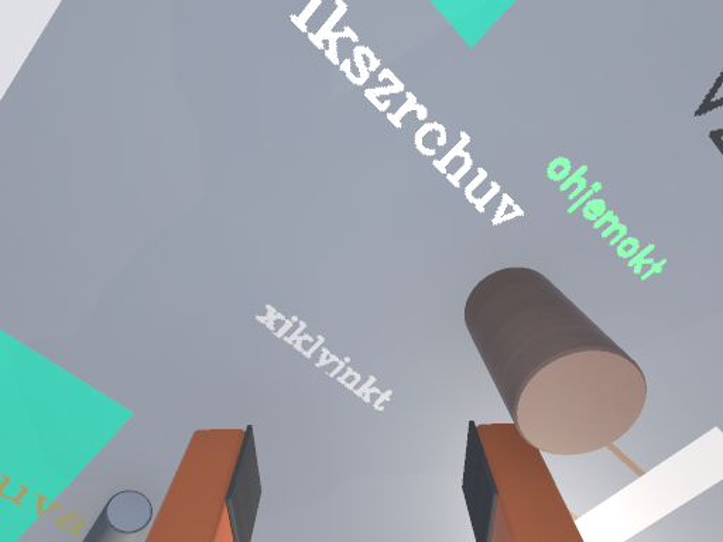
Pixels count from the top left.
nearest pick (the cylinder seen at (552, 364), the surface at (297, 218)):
cylinder seen at (552, 364)
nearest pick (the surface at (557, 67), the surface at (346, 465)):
surface at (557, 67)
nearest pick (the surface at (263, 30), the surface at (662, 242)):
surface at (263, 30)
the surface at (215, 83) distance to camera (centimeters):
10.1
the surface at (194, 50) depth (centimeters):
9.8
